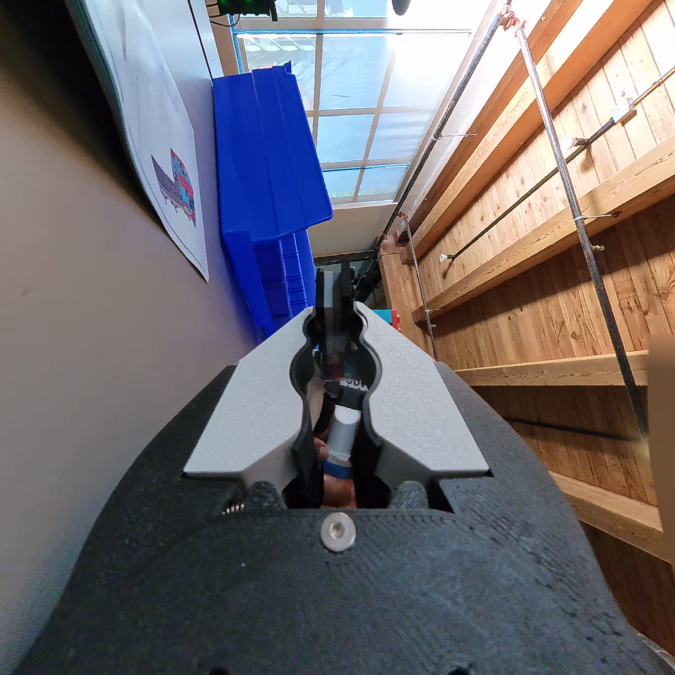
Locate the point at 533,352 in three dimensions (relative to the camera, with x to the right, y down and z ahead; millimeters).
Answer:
(2199, 174, 3251)

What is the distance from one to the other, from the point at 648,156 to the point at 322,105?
8.826 feet

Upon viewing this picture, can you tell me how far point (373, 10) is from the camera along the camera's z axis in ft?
7.356

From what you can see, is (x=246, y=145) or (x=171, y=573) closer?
(x=171, y=573)

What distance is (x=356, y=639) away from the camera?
4.0 cm

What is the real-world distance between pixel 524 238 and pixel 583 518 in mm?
2621

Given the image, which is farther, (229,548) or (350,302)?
(350,302)

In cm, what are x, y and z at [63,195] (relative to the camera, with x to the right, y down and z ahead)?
(-7.3, -3.8, 7.7)

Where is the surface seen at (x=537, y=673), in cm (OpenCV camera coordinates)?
(2.6, 4.3, 3.7)

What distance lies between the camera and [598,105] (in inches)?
88.79

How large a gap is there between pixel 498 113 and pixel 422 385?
13.724 feet

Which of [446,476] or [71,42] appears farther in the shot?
[71,42]

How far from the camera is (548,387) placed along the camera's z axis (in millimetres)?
3139

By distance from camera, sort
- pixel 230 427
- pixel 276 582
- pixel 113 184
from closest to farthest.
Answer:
pixel 276 582
pixel 230 427
pixel 113 184

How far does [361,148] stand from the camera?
3592 mm

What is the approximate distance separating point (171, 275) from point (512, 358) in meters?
4.114

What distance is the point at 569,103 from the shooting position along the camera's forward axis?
8.094ft

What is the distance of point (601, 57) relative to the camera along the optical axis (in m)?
2.179

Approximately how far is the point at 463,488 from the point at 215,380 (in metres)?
0.071

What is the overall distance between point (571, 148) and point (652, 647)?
365.4cm

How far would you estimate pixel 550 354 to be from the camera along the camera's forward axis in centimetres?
303.2

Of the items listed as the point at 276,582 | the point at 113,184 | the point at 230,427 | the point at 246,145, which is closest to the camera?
the point at 276,582

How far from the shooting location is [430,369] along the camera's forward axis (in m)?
0.092
